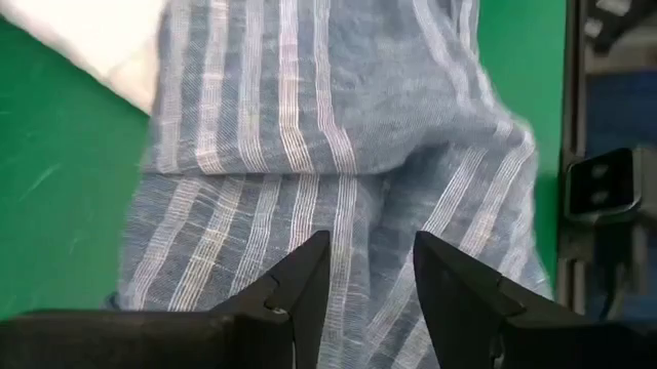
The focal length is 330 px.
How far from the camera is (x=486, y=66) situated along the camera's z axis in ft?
0.85

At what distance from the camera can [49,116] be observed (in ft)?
0.61

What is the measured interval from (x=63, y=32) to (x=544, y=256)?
31.1 cm

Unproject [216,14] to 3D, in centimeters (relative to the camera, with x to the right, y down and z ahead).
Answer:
(-5.5, -8.3, 15.7)

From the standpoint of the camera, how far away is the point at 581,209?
0.684ft

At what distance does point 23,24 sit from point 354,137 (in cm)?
18.0

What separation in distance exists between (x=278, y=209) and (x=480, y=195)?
0.303ft

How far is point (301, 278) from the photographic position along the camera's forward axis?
0.07m

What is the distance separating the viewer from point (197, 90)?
0.15 m

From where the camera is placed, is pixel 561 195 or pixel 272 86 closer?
pixel 272 86

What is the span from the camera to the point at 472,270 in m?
0.07

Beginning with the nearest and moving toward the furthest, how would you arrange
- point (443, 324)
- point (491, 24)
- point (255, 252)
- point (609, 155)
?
point (443, 324) → point (255, 252) → point (609, 155) → point (491, 24)

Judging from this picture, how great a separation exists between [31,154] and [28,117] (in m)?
0.02

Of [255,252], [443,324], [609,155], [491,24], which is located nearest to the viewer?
[443,324]

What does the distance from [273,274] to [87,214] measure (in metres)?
0.15

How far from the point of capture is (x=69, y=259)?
0.17m

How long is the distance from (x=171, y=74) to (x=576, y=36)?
33.2cm

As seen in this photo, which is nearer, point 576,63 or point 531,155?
point 531,155

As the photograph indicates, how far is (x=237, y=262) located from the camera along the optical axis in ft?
0.46

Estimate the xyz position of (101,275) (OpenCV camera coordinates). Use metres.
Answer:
(-0.117, 0.044, 0.167)

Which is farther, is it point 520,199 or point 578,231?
point 578,231

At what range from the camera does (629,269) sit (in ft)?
0.60

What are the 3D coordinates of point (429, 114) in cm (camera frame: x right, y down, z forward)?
(4.4, -3.3, 15.0)
